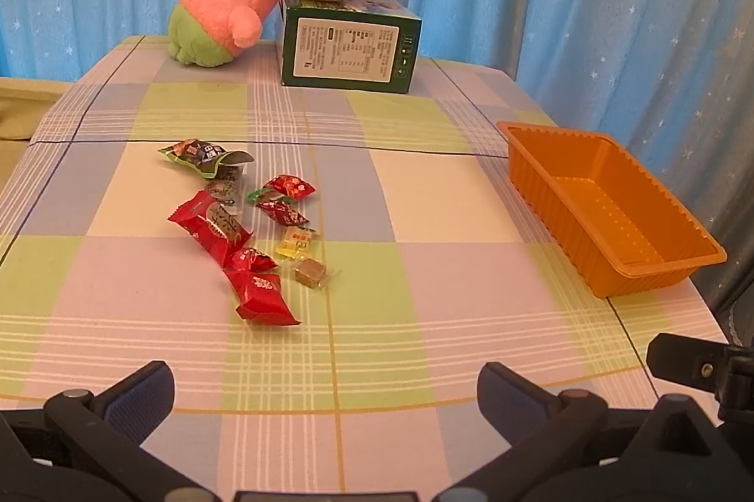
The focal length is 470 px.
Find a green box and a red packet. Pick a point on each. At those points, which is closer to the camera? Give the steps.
Green box: pixel (361, 43), depth ≈ 65.1 cm
Red packet: pixel (201, 216), depth ≈ 37.9 cm
Compare the depths: 37.9 < 65.1
Closer to the camera: red packet
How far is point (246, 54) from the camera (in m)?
0.768
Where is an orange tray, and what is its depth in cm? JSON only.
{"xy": [616, 221], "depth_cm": 52.9}
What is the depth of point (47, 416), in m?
0.079
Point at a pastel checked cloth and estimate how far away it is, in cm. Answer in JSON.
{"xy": [75, 287], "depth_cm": 35.2}
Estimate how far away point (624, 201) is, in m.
0.544
